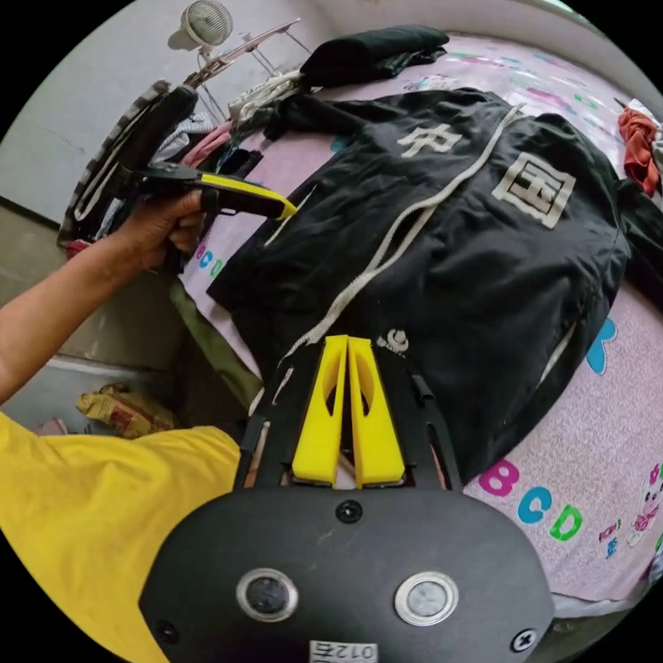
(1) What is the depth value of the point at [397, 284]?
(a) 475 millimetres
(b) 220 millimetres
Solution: b
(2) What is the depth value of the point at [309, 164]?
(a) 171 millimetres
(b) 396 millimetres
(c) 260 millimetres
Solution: b
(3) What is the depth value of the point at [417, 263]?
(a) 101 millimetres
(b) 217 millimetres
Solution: b
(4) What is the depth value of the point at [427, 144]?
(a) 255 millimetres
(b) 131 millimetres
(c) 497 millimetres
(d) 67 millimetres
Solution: a
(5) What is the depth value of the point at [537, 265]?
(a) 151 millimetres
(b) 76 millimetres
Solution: a
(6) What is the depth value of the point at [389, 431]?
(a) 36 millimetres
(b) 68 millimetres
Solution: b
